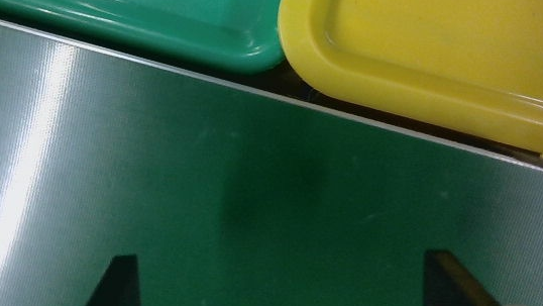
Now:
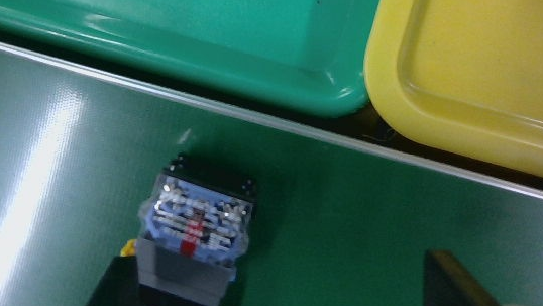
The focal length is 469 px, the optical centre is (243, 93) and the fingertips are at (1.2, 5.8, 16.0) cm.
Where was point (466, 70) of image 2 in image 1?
[388, 29]
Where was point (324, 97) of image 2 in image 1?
[241, 53]
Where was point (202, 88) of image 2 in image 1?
[133, 47]
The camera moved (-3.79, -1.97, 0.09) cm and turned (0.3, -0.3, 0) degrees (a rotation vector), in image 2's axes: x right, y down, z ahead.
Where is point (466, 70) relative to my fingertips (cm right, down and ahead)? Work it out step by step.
Same point in image 1: (388, 29)
Lens distortion: small
Corrected for the turn = (388, 29) rotated by (-0.3, 0.3, 0) degrees = (391, 31)
Disparity in x = 391 - 466 = -75 px
Pixels from centre = 391 - 243 = 148 px
Depth = (focal length * move right - pixels from centre * move ahead) / disparity = (469 * (-3.79) - 148 * 0.09) / (-75) = (-1777.51 - 13.32) / (-75) = -1790.83 / (-75) = 23.9 cm
Right of the camera = (x - centre x) * depth / focal length = (466 - 243) * 23.9 / 469 = 11.4 cm
Down from the camera = (y - centre y) * depth / focal length = (70 - 93) * 23.9 / 469 = -1.2 cm
From the fingertips = (right, down, depth) - fingertips = (11.4, -1.2, 23.9) - (1.2, 5.8, 16.0) = (10.2, -7.0, 7.9) cm
Would the fingertips close on that exact spot? no
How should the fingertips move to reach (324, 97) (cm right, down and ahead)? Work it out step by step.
Same point in image 1: (241, 53)
Lens distortion: small
Corrected for the turn = (241, 53) rotated by (-0.3, 0.3, 0) degrees = (243, 55)
Disparity in x = 243 - 324 = -81 px
Pixels from centre = 243 - 243 = 0 px
Depth = (focal length * move right - pixels from centre * move ahead) / disparity = (469 * (-3.79) - 0 * 0.09) / (-81) = (-1777.51 - 0) / (-81) = -1777.51 / (-81) = 21.9 cm
Right of the camera = (x - centre x) * depth / focal length = (324 - 243) * 21.9 / 469 = 3.8 cm
Down from the camera = (y - centre y) * depth / focal length = (97 - 93) * 21.9 / 469 = 0.2 cm
From the fingertips = (right, down, depth) - fingertips = (3.8, 0.2, 21.9) - (1.2, 5.8, 16.0) = (2.6, -5.6, 5.9) cm
Would the fingertips close on that exact spot? no
